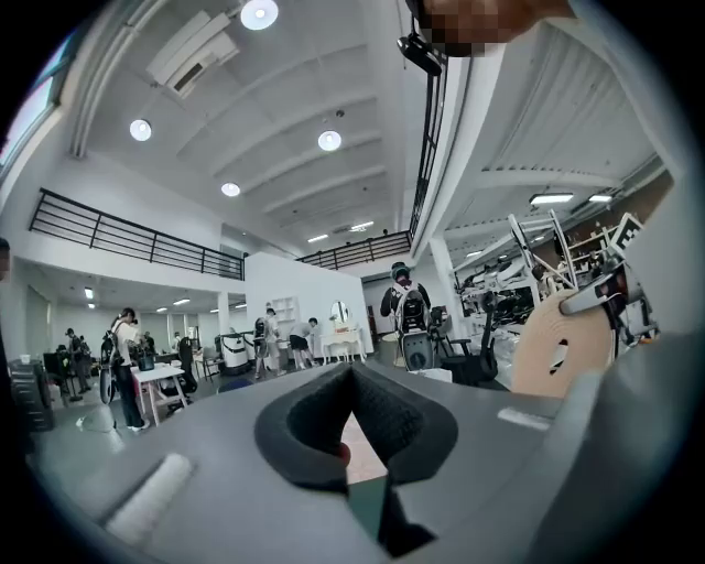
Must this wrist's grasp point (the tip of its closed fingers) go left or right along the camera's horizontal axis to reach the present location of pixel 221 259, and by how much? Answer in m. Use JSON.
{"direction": "left", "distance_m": 4.020}

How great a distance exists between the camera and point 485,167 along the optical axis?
156.4cm

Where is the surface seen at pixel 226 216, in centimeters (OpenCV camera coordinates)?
(-435.5, -222.0, 473.8)

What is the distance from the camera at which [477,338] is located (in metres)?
2.334

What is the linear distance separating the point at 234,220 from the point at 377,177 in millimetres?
5639

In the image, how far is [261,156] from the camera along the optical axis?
4.092 meters

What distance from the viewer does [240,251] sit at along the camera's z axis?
20.962ft

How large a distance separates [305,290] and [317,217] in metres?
4.742

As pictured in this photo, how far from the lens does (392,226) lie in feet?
28.943

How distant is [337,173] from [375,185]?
171.3 centimetres

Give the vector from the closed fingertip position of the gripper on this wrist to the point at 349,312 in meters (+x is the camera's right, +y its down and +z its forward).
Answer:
(-0.066, 0.774, 4.108)

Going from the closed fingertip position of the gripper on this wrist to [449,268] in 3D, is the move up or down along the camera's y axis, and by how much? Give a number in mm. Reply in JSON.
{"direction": "up", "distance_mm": 284}

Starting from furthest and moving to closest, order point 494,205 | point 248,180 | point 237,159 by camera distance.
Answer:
point 248,180 > point 237,159 > point 494,205

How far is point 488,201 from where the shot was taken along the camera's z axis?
2.392 metres

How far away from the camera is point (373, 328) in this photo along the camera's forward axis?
5.424 meters

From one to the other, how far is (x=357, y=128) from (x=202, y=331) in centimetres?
1042.9

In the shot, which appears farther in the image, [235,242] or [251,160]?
[235,242]

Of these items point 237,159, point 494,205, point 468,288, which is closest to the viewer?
point 468,288

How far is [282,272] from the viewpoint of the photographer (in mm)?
4686

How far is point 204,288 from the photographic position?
11.674 feet

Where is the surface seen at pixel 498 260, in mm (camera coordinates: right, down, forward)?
(2253, -305, 2055)

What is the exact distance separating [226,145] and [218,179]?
146.7 centimetres

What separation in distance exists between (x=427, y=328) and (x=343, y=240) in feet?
26.563

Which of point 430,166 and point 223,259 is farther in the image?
point 223,259

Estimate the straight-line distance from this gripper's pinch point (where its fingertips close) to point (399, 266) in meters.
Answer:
1.875

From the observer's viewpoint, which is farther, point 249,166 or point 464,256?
point 464,256

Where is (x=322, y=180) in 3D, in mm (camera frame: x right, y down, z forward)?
(-1121, -3784, 5645)
